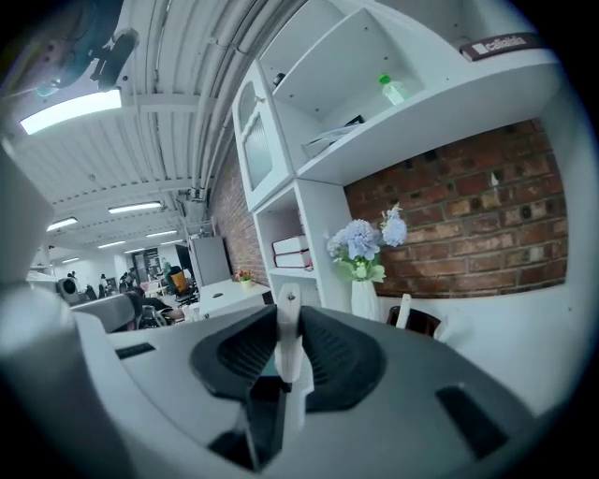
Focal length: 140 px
Q: I want to know how far the spot at pixel (182, 178) is from the camera.
(A) 243 cm
(B) 87 cm
(C) 172 cm
(D) 122 cm
A: (A)
Q: I want to know how far the spot at pixel (296, 134) is from the camera.
(A) 38 cm
(B) 77 cm
(C) 321 cm
(D) 157 cm
A: (A)
Q: I want to know how far the spot at pixel (330, 293) is from the camera.
(A) 24 cm
(B) 35 cm
A: (B)
Q: I want to know how far the spot at pixel (225, 256) is from the camera.
(A) 112 cm
(B) 54 cm
(C) 233 cm
A: (C)
Q: I want to know how far the spot at pixel (190, 213) is from the camera.
(A) 644 cm
(B) 339 cm
A: (B)
Q: I want to know how far the spot at pixel (369, 140) is from the camera.
(A) 22 cm
(B) 47 cm
A: (A)
